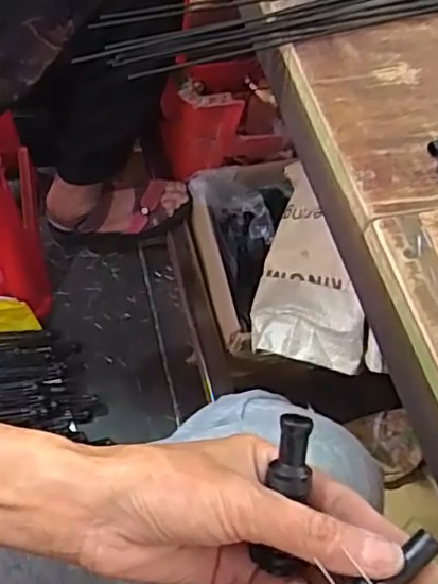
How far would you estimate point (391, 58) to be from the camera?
0.48m

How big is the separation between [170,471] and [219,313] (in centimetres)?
74.1

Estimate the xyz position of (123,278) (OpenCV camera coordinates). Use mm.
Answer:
(-189, -24, 1183)

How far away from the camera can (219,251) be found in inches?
40.57

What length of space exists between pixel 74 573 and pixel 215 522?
0.463 feet

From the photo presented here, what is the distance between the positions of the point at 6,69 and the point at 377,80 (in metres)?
0.41

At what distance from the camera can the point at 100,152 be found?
2.729 feet

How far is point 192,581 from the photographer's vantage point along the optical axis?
286mm

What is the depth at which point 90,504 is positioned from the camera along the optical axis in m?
0.26

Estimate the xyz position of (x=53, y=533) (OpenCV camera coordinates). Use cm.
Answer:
(-7.2, 10.4, 26.2)

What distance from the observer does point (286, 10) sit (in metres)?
0.49

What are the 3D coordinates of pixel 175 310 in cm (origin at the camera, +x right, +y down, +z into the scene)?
(-9.0, 3.6, 118.2)

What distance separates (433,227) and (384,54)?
148 mm

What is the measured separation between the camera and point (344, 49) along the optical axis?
477mm

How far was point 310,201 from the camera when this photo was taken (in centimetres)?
90.9

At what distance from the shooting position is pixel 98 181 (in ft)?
2.97
